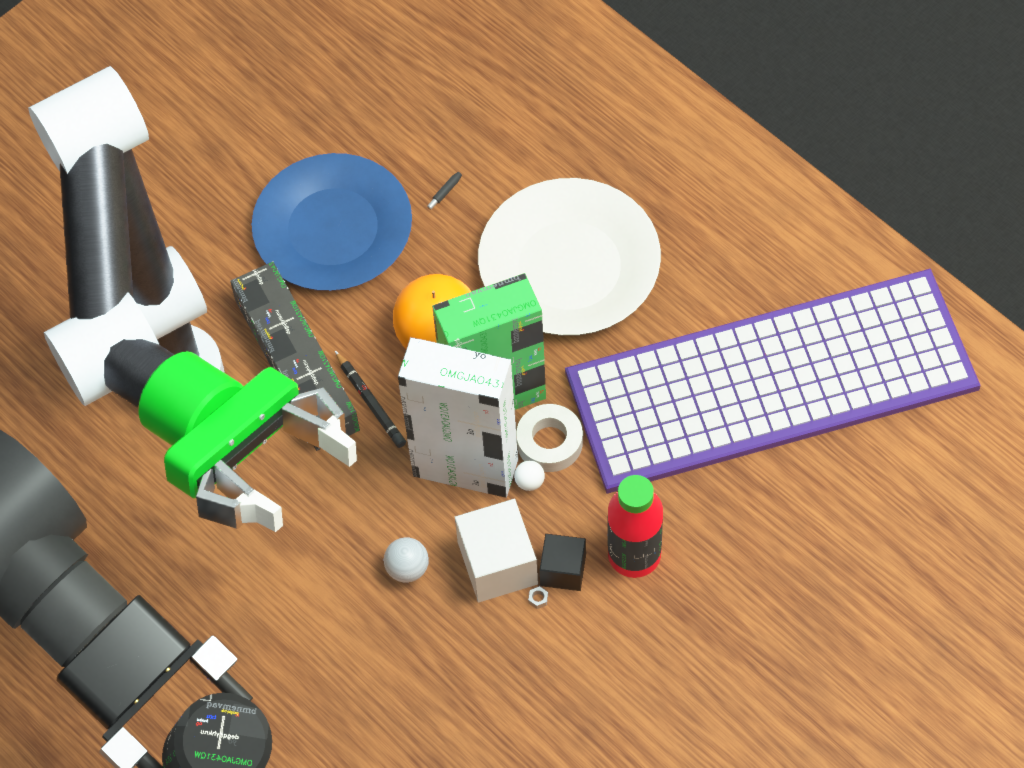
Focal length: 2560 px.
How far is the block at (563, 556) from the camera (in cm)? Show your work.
Real size ~ 4.7 cm
Opposite edges: (559, 588), (566, 536)
Size in pixels = sqrt((566 - 559)**2 + (588 - 536)**2) = 52 px
Depth = focal length * real size / size in pixels = 2560 * 4.7 / 52 = 231.4 cm
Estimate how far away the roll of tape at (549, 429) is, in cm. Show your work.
Real size ~ 6.4 cm
Opposite edges: (549, 404), (549, 471)
Size in pixels = 471 - 404 = 67 px
Depth = focal length * real size / size in pixels = 2560 * 6.4 / 67 = 244.5 cm
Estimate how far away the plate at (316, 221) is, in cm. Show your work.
Real size ~ 15.2 cm
Opposite edges: (252, 221), (411, 221)
Size in pixels = 411 - 252 = 159 px
Depth = focal length * real size / size in pixels = 2560 * 15.2 / 159 = 244.7 cm
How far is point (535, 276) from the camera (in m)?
2.424
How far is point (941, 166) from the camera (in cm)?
324.0
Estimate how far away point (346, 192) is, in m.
2.475
